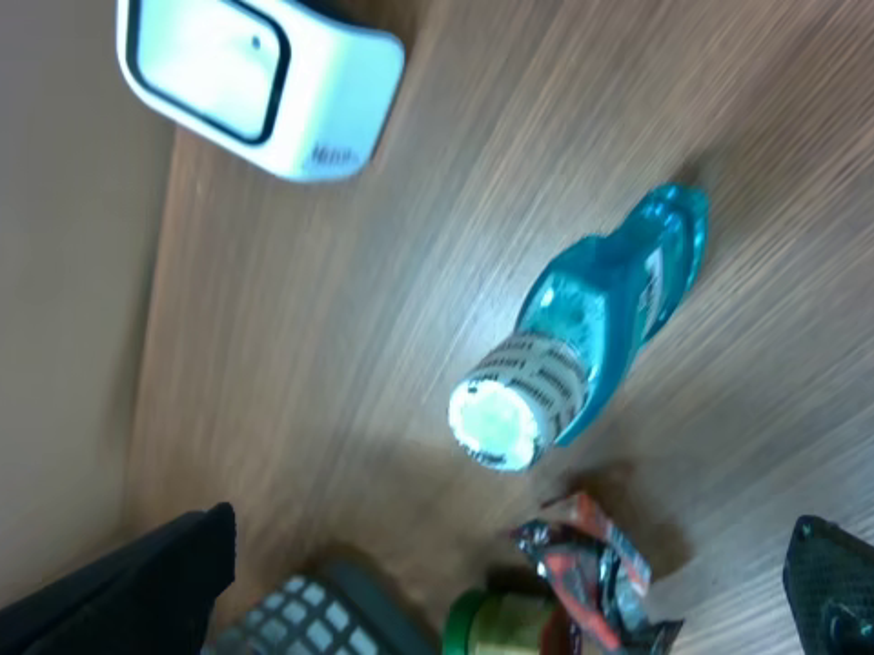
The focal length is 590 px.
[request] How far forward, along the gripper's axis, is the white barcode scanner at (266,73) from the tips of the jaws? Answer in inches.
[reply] roughly 9.8 inches
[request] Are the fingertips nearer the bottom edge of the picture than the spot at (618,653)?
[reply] no
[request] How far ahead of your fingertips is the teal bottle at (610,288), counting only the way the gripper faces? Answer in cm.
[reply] roughly 9.9 centimetres
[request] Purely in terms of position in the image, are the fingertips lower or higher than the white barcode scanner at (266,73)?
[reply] lower
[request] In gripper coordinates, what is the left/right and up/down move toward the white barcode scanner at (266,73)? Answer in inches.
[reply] 4.7 inches left / 2.5 inches up
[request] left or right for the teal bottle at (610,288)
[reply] right
